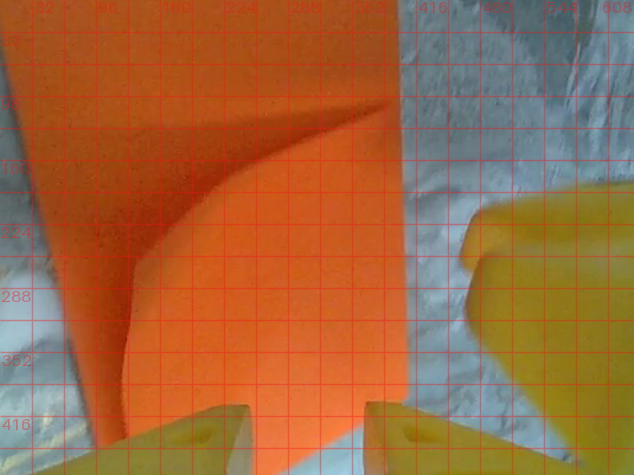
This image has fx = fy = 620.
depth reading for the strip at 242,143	14 cm
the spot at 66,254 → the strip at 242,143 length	5 cm
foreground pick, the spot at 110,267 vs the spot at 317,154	the spot at 110,267
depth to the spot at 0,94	11 cm
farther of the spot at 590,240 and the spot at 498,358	the spot at 590,240
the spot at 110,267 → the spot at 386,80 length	9 cm
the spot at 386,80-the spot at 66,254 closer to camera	the spot at 66,254
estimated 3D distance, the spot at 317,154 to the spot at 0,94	7 cm
